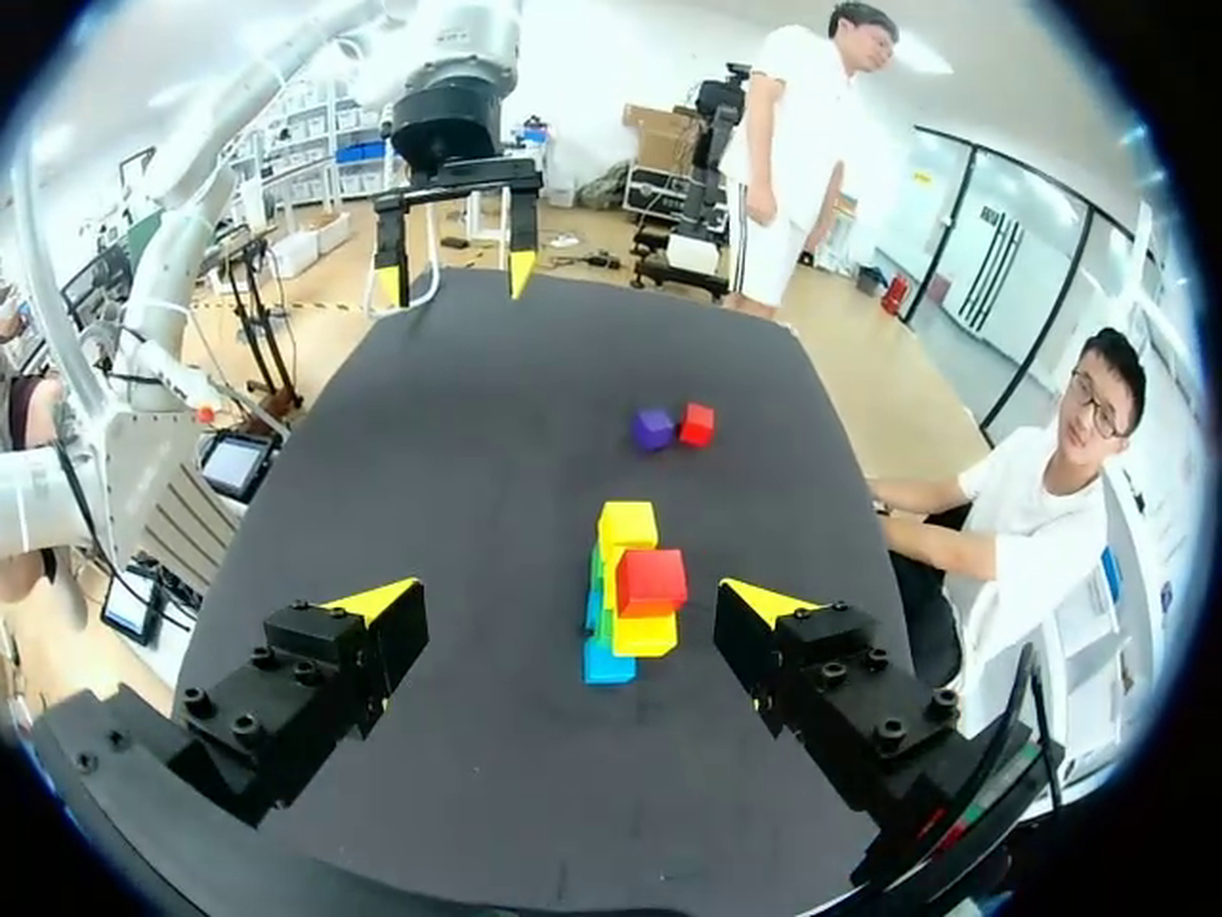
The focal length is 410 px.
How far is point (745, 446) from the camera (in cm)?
43.1
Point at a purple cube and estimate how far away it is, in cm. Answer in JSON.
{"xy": [652, 425], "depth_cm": 39.5}
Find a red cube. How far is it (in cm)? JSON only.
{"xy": [652, 581], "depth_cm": 19.2}
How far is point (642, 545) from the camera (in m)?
0.24
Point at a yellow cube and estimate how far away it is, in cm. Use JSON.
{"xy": [646, 639], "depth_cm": 20.1}
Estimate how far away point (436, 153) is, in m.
0.22
